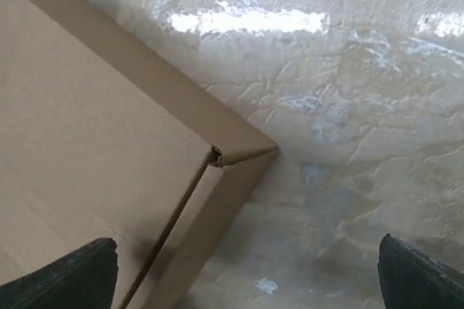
Q: how far is the box at (36, 133) off the gripper centerline, left or right? Answer in mm.
A: left: 78 mm
Q: The box at (36, 133): how far in front of the fingers, along the direction the hand points? Answer in mm.
A: 42 mm
